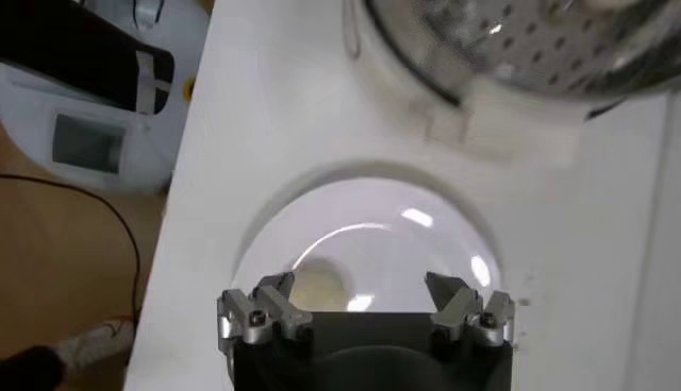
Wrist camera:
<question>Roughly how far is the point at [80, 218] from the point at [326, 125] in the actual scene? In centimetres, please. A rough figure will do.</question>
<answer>It comes to 102 cm.</answer>
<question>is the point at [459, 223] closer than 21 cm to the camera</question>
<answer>no</answer>
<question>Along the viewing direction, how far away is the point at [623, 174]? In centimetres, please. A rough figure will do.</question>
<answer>I'd say 44 cm.</answer>
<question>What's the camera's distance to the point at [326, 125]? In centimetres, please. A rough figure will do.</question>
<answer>Estimated at 41 cm.</answer>
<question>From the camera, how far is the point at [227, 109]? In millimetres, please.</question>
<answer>The depth is 405 mm.</answer>
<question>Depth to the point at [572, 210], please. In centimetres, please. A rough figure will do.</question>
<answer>That's 43 cm.</answer>
